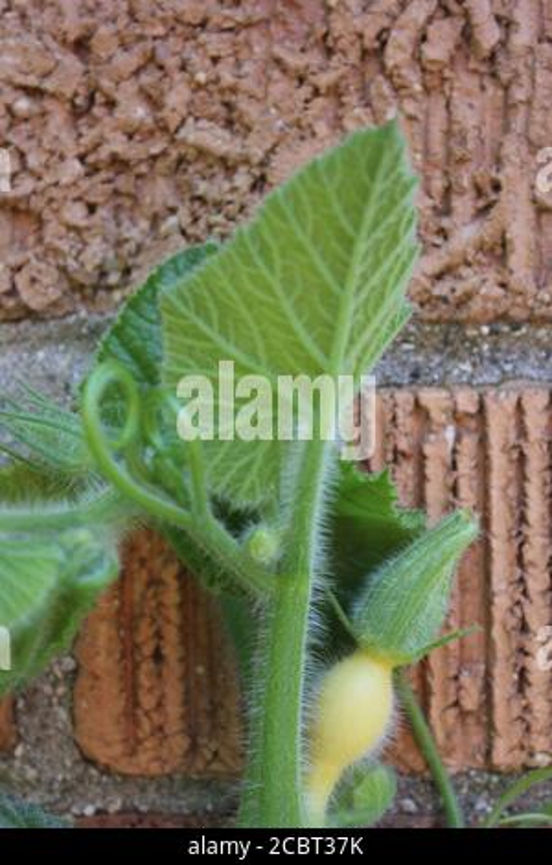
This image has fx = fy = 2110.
depth at the large green leaf seen at (299, 289) (metres) = 0.284
the fuzzy young fruit seen at (346, 724) camera distance (metres) = 0.319
the point at (317, 67) behind the green stem seen at (286, 663) (depth) (metres) = 0.057
3D dist the large green leaf seen at (299, 289) to the fuzzy young fruit seen at (346, 724) (metres) = 0.073
